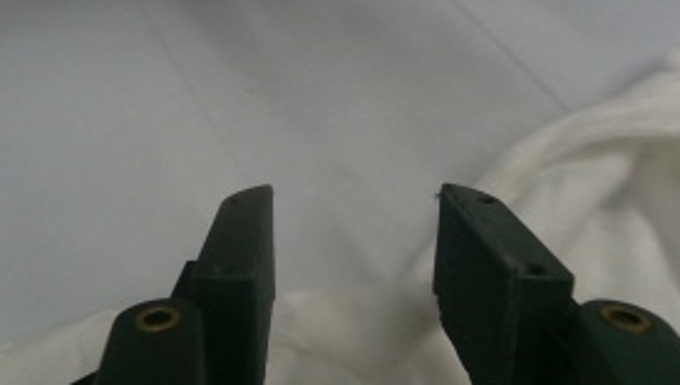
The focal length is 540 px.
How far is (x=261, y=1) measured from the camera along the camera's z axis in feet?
0.628

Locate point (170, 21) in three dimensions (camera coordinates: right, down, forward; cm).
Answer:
(-6.1, -6.1, 18.9)

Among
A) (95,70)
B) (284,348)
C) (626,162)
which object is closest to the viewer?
(284,348)

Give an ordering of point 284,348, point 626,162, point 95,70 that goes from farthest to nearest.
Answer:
point 95,70, point 626,162, point 284,348

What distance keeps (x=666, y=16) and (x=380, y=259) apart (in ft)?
0.407

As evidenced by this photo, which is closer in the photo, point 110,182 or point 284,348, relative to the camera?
point 284,348

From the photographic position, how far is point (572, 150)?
15.8cm

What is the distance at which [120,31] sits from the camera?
0.188 m

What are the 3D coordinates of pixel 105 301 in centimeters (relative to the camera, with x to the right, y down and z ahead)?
(-6.4, 3.0, 14.4)

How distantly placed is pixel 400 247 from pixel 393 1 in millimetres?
91

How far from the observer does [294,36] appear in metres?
0.183

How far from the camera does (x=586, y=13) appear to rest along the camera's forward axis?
181 mm

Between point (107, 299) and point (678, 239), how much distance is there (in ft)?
0.500

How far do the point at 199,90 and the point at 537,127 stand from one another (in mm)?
106

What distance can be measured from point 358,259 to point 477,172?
43mm

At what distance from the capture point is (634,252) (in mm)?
143

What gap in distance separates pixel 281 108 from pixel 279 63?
18mm

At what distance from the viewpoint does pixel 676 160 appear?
0.155 meters

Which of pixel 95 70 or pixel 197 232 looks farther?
pixel 95 70

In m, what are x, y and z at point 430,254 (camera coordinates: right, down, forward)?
(0.024, 0.017, 0.145)

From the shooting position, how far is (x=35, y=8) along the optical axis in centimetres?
19.5

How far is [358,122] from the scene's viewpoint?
16.6 cm

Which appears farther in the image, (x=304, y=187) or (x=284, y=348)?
(x=304, y=187)
